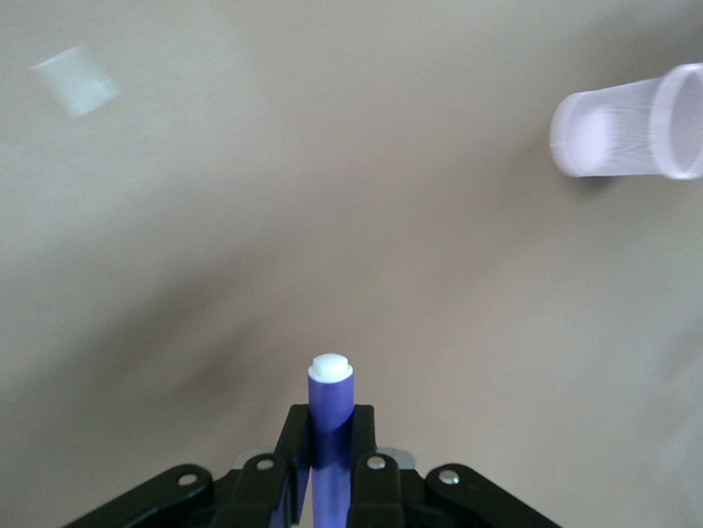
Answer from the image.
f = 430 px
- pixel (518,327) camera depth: 422 mm
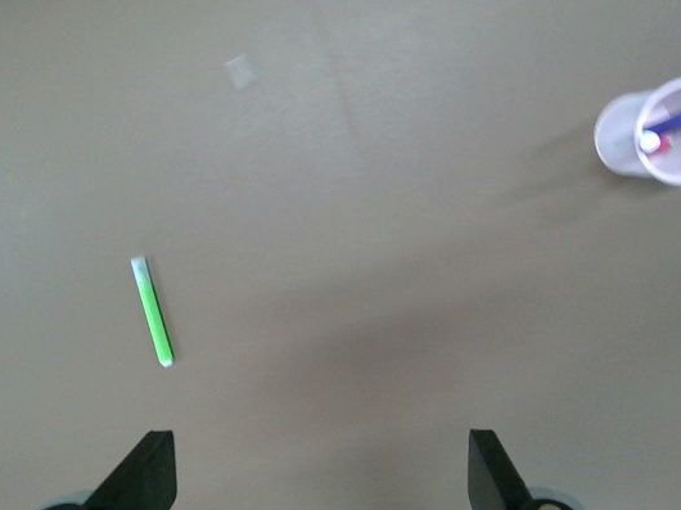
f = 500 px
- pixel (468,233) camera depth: 549 mm
